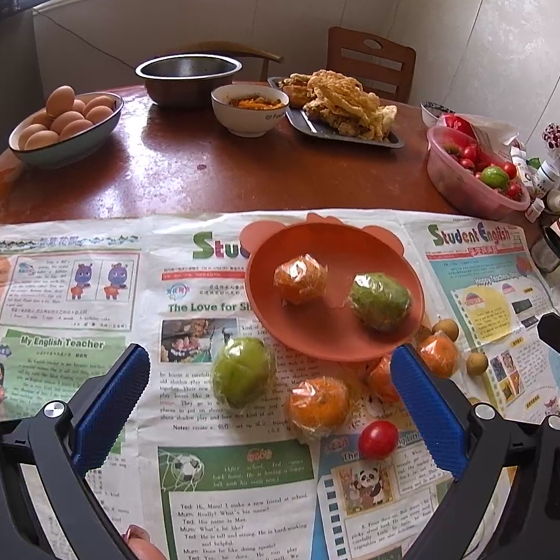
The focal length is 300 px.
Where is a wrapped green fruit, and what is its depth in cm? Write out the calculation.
Location: (380, 300)
Edge pixels: (371, 330), (387, 274)
Size in pixels = sqrt((387 - 371)**2 + (330 - 274)**2) = 58 px
Actual size ~ 4.6 cm
Depth = focal length * actual size / size in pixels = 300 * 4.6 / 58 = 23.8 cm
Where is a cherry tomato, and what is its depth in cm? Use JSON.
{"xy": [377, 438], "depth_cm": 16.9}
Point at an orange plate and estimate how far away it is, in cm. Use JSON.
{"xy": [308, 330], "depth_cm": 23.2}
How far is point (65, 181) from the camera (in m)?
0.31
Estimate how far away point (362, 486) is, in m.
0.16
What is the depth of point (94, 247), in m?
0.25
